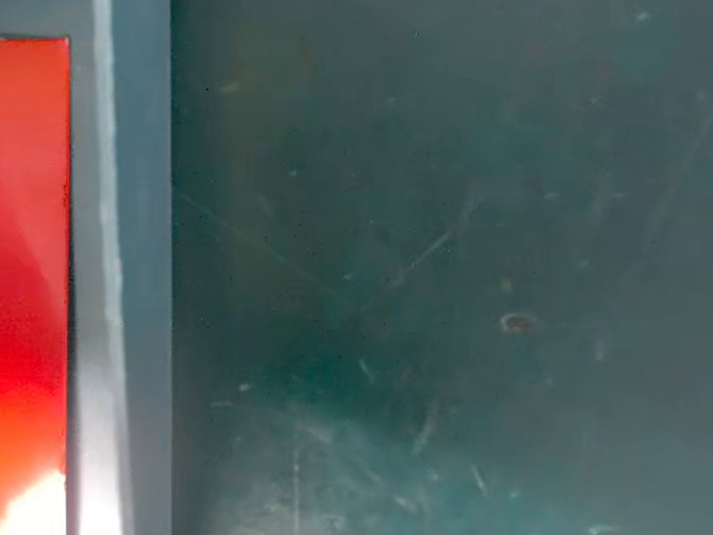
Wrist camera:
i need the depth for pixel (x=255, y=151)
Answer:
Roughly 0.137 m from the viewpoint.
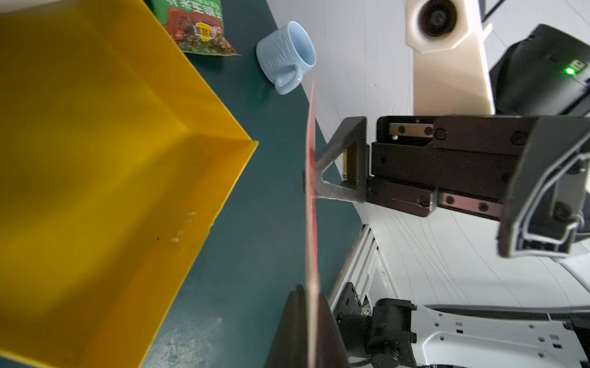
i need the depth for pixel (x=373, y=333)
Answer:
Roughly 0.424 m from the viewpoint.
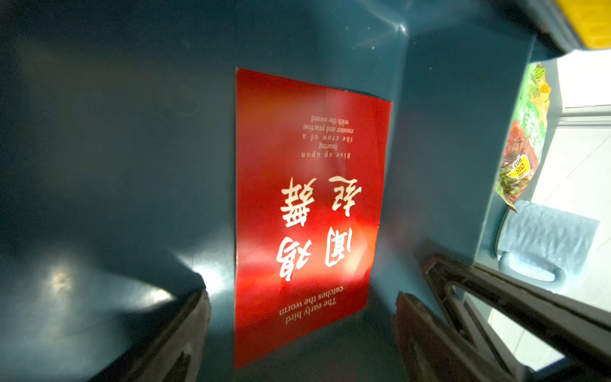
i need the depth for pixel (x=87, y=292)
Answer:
Roughly 0.071 m from the viewpoint.
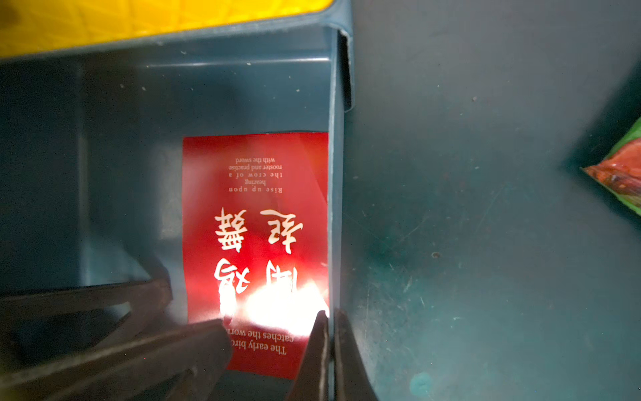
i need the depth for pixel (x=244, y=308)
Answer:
Roughly 0.144 m from the viewpoint.
